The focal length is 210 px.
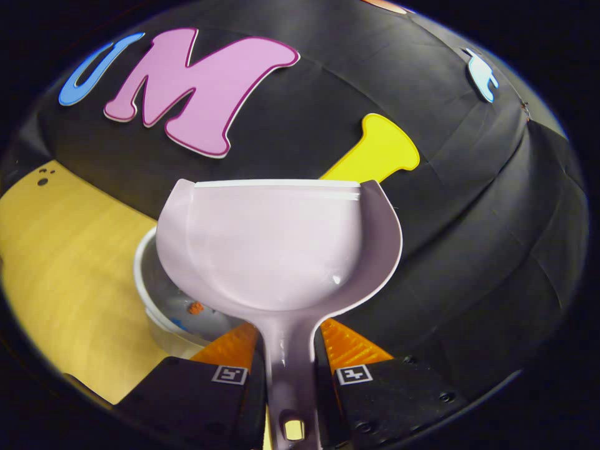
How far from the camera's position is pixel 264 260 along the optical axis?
165mm

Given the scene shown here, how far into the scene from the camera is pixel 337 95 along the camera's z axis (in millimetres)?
276

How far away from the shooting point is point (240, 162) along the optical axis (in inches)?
14.11

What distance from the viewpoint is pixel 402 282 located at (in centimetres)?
52.0

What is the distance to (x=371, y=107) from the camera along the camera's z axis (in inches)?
11.36

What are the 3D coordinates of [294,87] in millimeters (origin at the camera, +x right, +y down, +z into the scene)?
(-5, -264, 264)

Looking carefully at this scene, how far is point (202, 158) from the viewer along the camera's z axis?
344mm

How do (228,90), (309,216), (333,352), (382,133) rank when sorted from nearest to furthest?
1. (333,352)
2. (309,216)
3. (228,90)
4. (382,133)

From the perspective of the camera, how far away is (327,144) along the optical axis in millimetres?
341

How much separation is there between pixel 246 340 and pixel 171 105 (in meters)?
0.422

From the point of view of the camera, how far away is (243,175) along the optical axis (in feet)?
1.244

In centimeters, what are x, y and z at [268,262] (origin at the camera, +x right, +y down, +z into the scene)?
(-2.7, 3.6, 16.5)

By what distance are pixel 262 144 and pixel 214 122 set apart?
10.4 centimetres

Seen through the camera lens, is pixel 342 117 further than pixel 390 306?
No

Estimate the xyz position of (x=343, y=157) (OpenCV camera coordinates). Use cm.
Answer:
(8.4, -14.6, 35.9)

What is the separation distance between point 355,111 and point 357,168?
12.9 cm

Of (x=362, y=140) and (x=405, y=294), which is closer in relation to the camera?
(x=362, y=140)

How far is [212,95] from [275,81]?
0.113 m

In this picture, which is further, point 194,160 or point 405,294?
point 405,294

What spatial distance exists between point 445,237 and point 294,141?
51.8cm

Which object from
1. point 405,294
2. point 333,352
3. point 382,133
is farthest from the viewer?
point 405,294

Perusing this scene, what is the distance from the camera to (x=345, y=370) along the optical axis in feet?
0.200

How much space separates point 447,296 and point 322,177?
0.626 m
